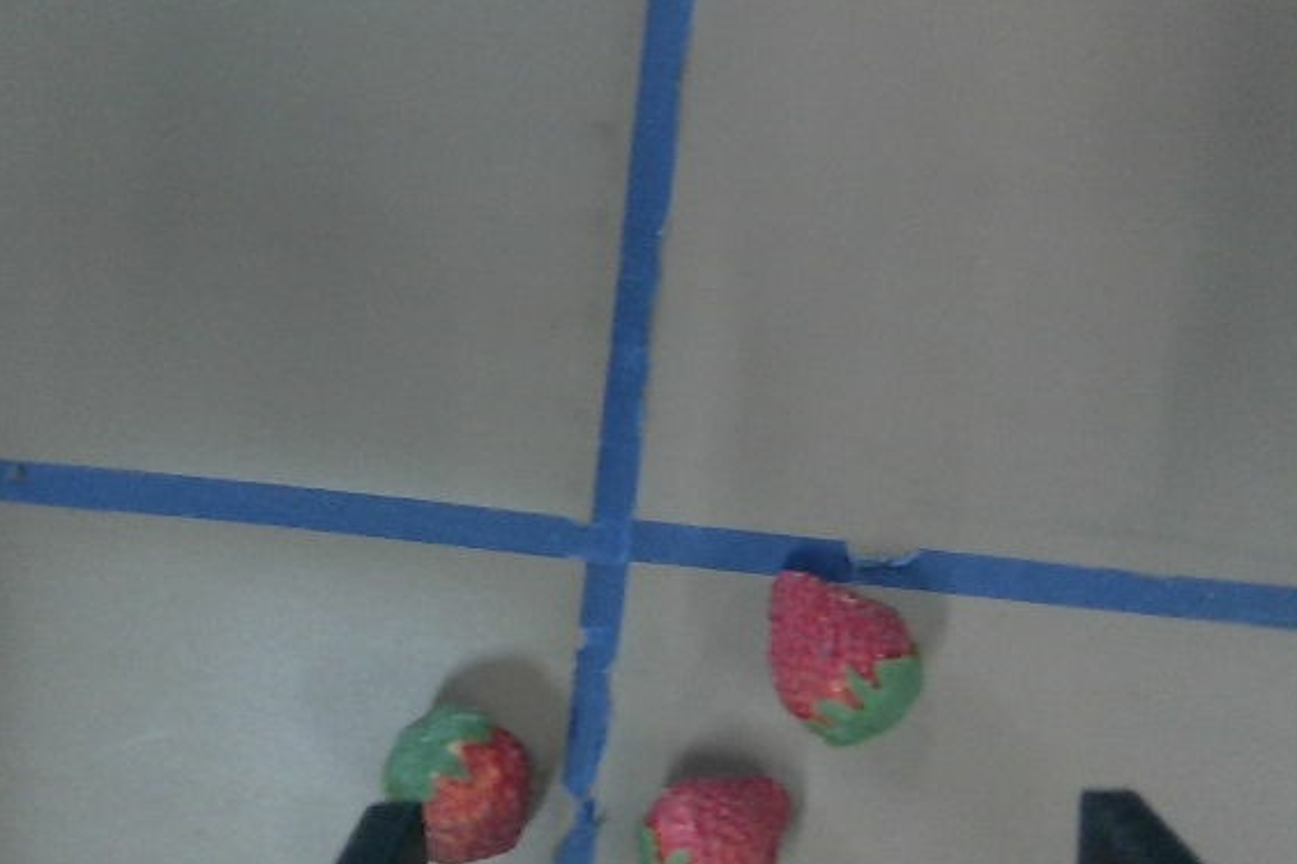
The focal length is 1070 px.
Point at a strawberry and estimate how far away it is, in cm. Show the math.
Position in the image: (842, 653)
Opposite edges: (845, 588), (845, 743)
Size in the image = 743 - 588 = 155 px
Real size ≈ 3.2 cm
Distance = focal length × real size / size in the image = 1070 × 3.2 / 155 = 22.1 cm
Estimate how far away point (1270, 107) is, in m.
0.226
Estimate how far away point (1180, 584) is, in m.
0.241
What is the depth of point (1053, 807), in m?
0.250
